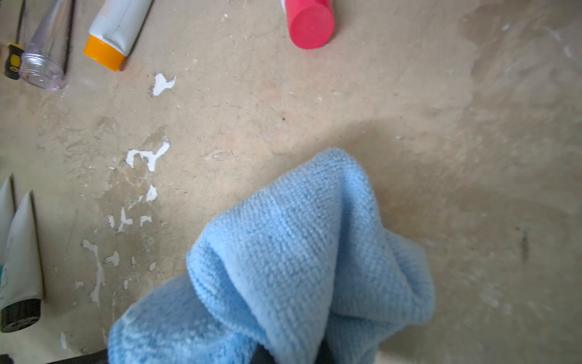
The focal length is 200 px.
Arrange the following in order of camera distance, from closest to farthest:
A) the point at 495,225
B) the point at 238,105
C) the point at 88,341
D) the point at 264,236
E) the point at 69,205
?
1. the point at 264,236
2. the point at 495,225
3. the point at 238,105
4. the point at 88,341
5. the point at 69,205

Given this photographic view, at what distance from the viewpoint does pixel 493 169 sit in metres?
0.10

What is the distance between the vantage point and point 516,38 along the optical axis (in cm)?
9.7

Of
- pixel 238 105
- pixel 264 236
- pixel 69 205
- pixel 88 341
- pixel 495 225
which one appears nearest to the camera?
pixel 264 236

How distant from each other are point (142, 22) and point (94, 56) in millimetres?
58

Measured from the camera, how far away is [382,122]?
0.381ft

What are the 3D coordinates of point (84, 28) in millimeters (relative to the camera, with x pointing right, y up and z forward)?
(-272, 190, 270)

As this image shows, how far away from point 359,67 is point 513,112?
0.08 m

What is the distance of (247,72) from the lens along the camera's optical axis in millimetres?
157

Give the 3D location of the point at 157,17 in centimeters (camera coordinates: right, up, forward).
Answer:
(-13.5, 15.8, 20.9)

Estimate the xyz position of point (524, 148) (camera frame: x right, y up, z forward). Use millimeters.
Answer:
(107, 14, 92)

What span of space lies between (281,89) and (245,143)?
44 millimetres

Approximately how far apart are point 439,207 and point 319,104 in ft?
0.28

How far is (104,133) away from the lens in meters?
0.23

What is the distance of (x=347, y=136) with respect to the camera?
0.12 m

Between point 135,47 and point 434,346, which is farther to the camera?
point 135,47

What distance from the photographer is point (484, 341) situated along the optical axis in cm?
9.1

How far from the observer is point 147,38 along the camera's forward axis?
0.696 ft

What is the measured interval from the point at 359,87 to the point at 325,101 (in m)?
0.02

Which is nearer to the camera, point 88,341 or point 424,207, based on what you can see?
point 424,207

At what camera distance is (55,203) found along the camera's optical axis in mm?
255

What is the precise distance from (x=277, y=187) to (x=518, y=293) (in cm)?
11.3

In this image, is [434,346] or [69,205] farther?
[69,205]
